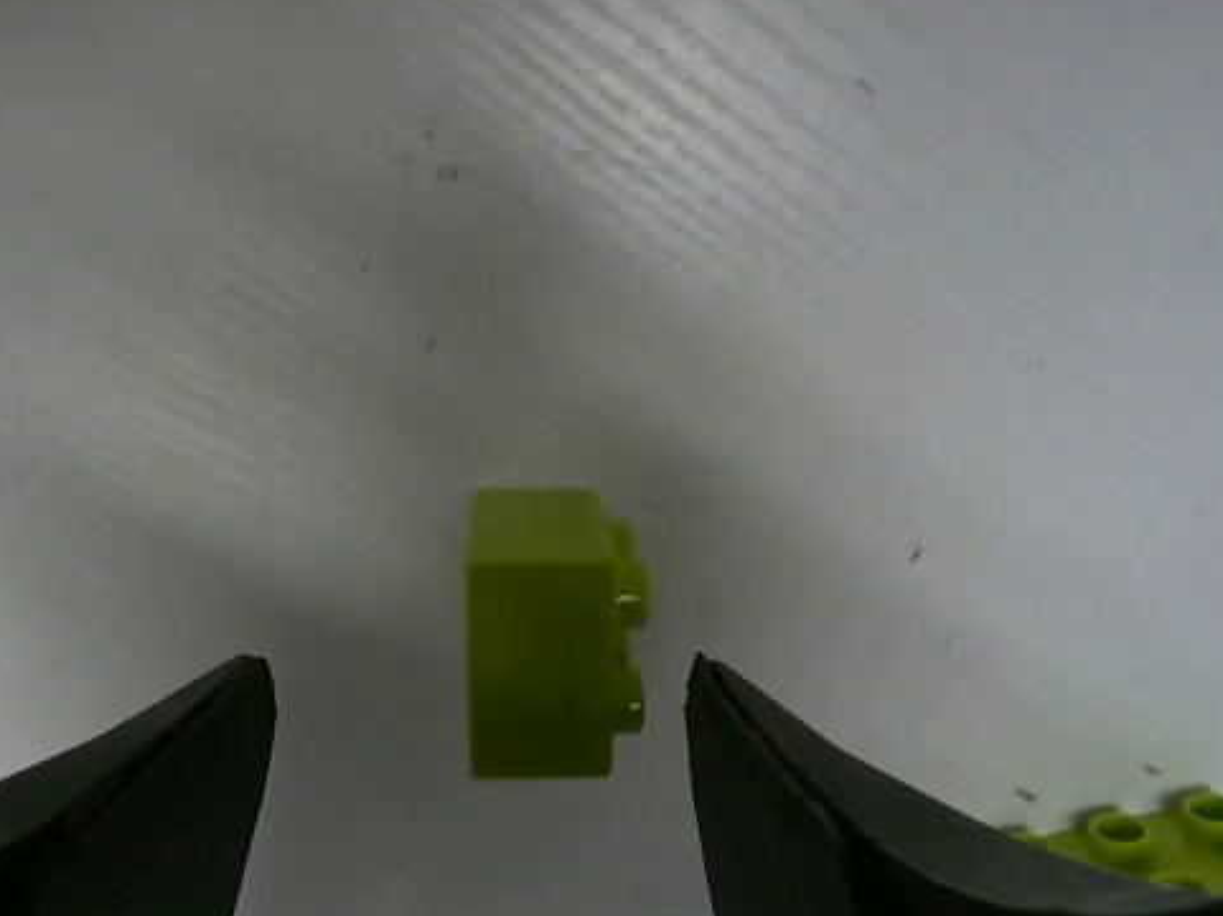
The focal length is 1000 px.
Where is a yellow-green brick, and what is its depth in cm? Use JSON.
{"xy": [547, 634], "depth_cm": 12.5}
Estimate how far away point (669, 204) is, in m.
0.136
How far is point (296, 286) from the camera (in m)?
0.140
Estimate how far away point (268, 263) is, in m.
0.138
